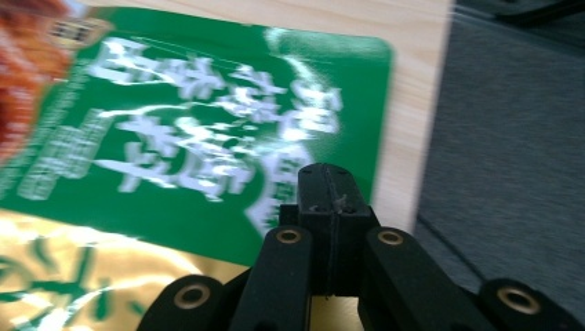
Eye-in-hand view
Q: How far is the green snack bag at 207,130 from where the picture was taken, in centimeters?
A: 12.3 cm from the camera.
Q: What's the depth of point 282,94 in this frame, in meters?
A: I'd say 0.133 m.
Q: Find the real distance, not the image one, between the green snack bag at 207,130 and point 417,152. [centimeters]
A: Roughly 9.0 cm.
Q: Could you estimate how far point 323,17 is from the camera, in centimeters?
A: Its depth is about 15.5 cm.
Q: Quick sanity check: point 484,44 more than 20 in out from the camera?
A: Yes
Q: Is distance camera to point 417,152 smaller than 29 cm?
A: Yes
